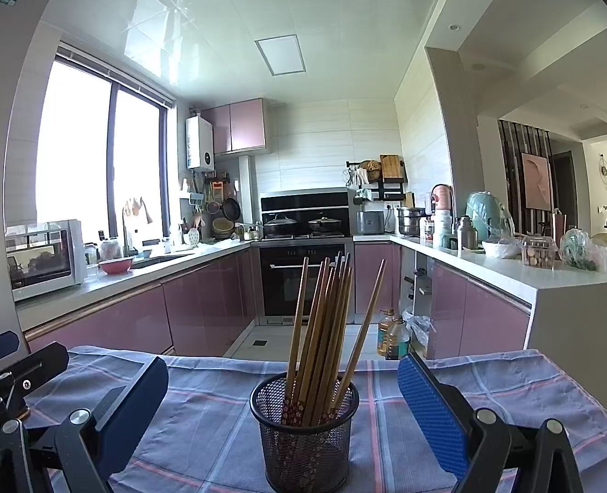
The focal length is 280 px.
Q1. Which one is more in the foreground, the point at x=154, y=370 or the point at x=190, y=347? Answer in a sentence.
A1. Of the point at x=154, y=370 and the point at x=190, y=347, the shallower in depth is the point at x=154, y=370.

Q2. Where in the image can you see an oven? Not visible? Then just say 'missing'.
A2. x=282, y=289

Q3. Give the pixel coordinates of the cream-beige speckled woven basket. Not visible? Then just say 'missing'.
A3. missing

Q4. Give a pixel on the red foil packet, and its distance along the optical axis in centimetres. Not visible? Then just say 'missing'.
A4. missing

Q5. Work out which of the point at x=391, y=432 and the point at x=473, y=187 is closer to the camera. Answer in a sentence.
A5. Measured from the camera, the closer of the point at x=391, y=432 and the point at x=473, y=187 is the point at x=391, y=432.

